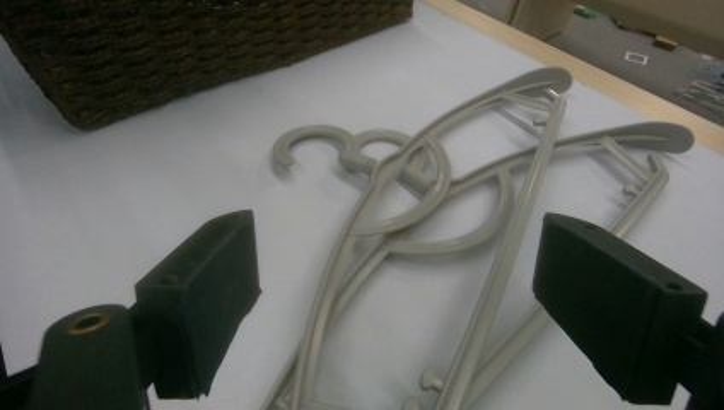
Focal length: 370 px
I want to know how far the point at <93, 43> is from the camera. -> 25.8 centimeters
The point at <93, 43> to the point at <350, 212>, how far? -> 21.7 centimeters
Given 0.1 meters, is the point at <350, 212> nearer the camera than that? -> no
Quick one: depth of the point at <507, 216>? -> 25.4 centimeters
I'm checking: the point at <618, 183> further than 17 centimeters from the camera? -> yes
